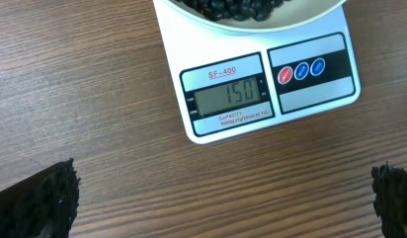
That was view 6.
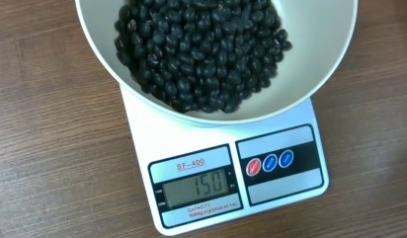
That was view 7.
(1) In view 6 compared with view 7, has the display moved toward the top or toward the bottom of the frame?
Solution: toward the top
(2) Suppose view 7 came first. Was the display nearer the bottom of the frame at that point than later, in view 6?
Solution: yes
